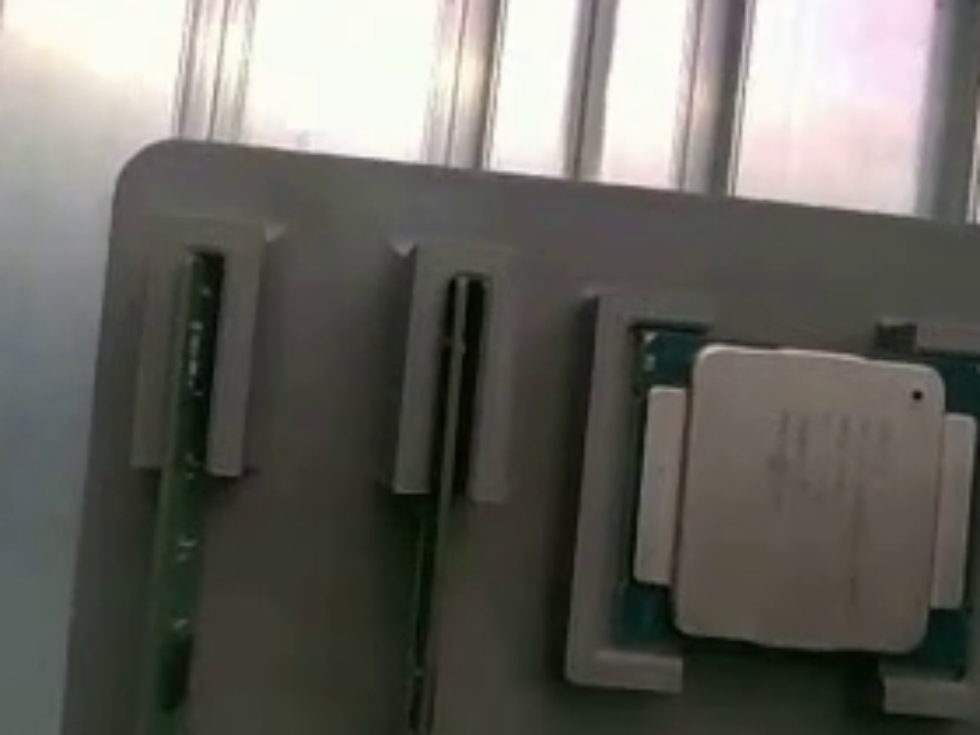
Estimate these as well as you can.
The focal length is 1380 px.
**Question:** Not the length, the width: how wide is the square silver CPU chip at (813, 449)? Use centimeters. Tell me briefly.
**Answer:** The square silver CPU chip at (813, 449) is approximately 3.7 cm in width.

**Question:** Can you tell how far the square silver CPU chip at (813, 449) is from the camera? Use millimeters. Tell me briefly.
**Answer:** Measured from the camera, the square silver CPU chip at (813, 449) is 200 mm away.

